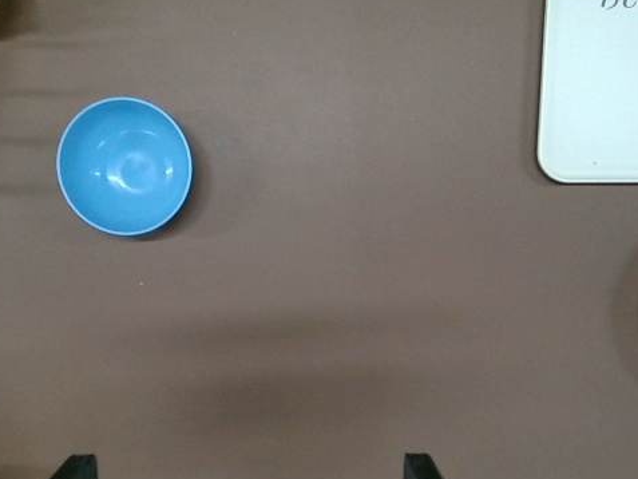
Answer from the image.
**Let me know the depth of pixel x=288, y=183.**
From the viewpoint of this photo, pixel x=288, y=183 is 56.0 centimetres away.

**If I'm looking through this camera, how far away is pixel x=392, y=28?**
The distance between the camera and pixel x=392, y=28 comes out to 55.6 centimetres.

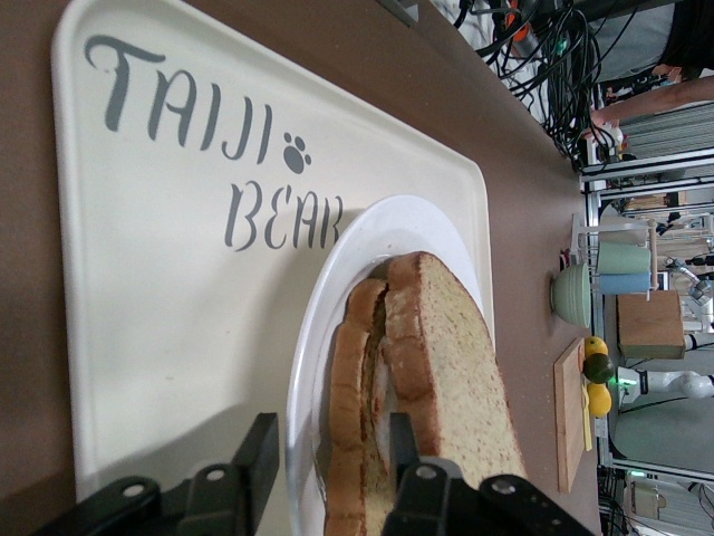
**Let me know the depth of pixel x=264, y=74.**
From the viewpoint of this photo, pixel x=264, y=74 is 19.5 centimetres away.

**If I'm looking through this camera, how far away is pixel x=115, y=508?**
The distance between the camera and pixel x=115, y=508 comes out to 10.0 centimetres.

